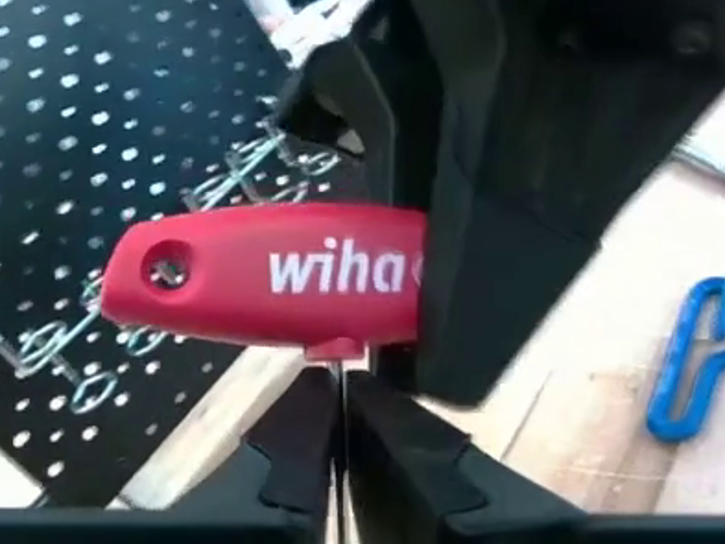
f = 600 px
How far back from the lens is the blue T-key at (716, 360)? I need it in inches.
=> Around 8.8 inches.
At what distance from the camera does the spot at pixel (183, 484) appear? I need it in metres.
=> Around 0.340 metres.
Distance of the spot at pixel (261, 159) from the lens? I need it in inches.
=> Around 15.3 inches.
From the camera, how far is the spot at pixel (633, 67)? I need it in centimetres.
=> Around 11.0 centimetres.
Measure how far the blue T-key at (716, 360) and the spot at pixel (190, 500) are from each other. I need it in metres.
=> Around 0.217 metres.
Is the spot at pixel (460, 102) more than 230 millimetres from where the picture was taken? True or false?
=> False.
